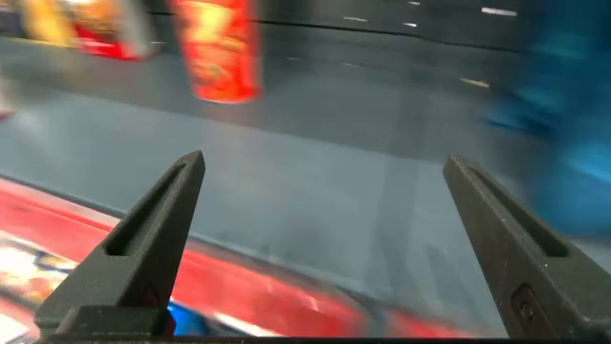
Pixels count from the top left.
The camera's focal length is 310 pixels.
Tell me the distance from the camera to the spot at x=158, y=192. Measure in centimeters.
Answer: 9.8 cm.
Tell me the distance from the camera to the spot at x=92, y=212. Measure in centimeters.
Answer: 23.7 cm.
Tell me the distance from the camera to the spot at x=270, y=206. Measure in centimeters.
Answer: 23.9 cm.
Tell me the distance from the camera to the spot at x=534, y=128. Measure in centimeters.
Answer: 31.3 cm.
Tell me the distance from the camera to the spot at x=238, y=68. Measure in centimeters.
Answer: 34.6 cm.
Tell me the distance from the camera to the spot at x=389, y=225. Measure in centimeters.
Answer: 22.7 cm.
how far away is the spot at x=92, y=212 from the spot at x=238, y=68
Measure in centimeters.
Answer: 20.2 cm.
